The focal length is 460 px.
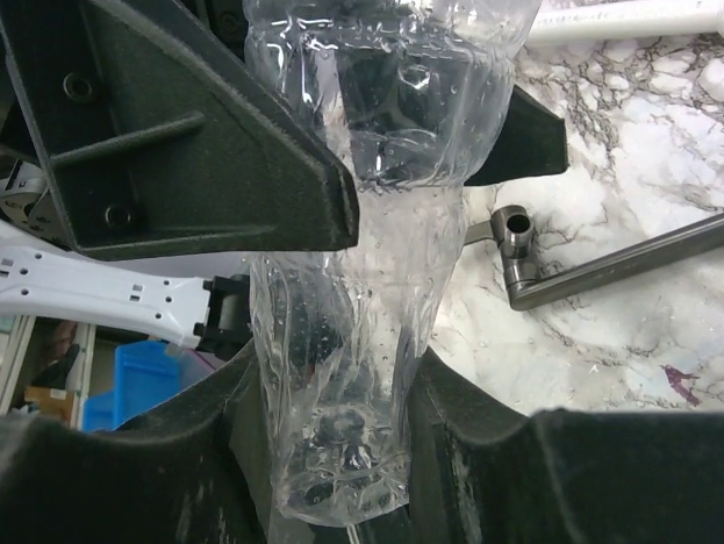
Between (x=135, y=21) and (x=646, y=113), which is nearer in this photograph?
(x=135, y=21)

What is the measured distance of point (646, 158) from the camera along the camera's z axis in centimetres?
33.0

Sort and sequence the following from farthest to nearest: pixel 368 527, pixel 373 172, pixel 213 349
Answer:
pixel 213 349
pixel 368 527
pixel 373 172

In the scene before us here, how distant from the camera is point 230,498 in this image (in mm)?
74

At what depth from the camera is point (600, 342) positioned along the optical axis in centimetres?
31.3

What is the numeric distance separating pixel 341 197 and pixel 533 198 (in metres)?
0.36

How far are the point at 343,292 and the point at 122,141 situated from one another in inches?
2.15

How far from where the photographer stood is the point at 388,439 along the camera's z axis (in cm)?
11.4

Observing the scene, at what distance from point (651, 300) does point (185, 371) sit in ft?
2.49

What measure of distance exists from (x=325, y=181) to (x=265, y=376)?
54 mm

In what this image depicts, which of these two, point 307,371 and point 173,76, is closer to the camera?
point 173,76

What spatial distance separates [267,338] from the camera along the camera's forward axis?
4.17 inches

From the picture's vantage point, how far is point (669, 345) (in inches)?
11.06

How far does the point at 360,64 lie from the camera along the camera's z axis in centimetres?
8.4

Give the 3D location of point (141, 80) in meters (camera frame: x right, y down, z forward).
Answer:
(-0.043, -0.037, 0.089)

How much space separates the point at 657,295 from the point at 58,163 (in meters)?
0.33

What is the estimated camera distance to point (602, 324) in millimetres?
316

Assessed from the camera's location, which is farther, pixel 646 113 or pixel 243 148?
pixel 646 113

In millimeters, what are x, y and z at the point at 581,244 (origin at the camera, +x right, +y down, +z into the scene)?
(168, -21, 346)

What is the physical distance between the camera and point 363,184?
0.09 m

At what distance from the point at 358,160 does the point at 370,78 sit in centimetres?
1.5

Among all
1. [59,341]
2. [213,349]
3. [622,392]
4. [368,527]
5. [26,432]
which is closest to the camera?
[26,432]

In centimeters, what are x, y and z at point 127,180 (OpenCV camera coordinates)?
(-5.4, -2.1, 10.5)
